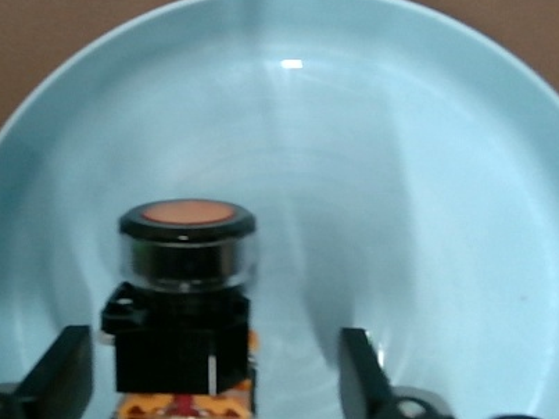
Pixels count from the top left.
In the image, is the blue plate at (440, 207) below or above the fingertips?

above

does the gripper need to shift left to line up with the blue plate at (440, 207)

no

